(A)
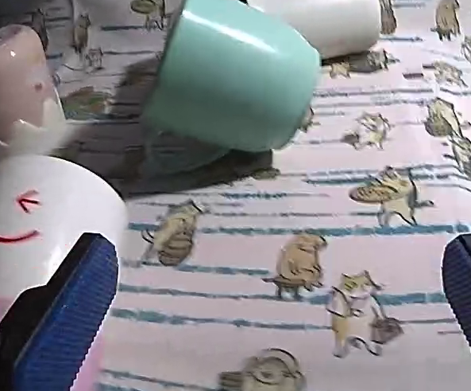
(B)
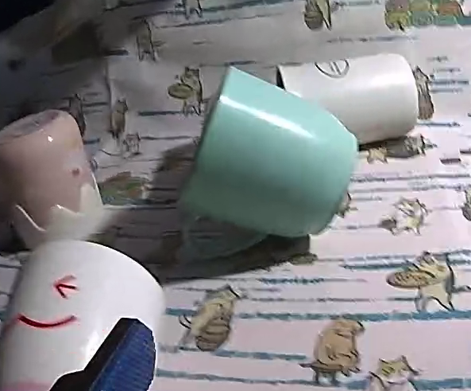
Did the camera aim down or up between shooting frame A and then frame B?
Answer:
up
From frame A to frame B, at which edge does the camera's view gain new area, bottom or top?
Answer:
top
